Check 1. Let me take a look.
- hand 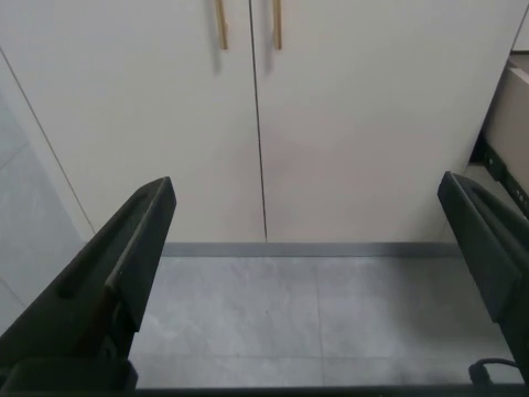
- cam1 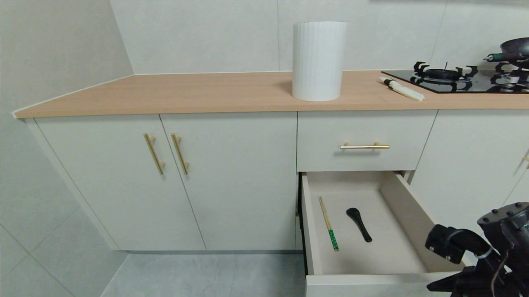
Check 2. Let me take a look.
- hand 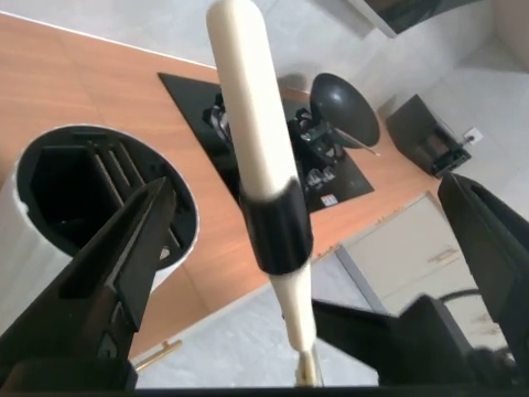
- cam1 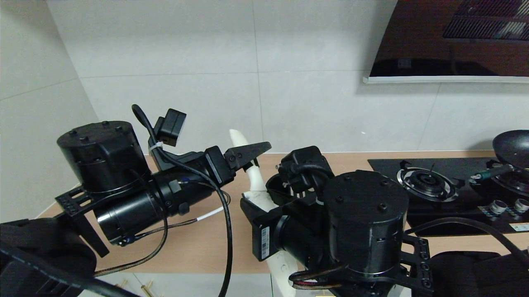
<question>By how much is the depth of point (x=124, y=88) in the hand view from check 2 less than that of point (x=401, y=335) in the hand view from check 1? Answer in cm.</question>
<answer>12.0 centimetres</answer>
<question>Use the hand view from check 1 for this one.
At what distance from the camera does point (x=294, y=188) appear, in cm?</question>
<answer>75.6 centimetres</answer>
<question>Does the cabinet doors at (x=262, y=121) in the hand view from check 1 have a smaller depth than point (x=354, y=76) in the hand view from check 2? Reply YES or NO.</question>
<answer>YES</answer>
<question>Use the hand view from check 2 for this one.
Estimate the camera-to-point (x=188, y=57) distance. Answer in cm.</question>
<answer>91.2 centimetres</answer>
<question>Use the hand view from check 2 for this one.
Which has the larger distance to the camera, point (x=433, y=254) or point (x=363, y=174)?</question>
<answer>point (x=433, y=254)</answer>
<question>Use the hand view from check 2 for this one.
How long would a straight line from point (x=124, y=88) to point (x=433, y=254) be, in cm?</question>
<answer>165.3 centimetres</answer>
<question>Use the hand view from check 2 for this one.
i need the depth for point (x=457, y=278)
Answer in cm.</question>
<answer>177.1 centimetres</answer>
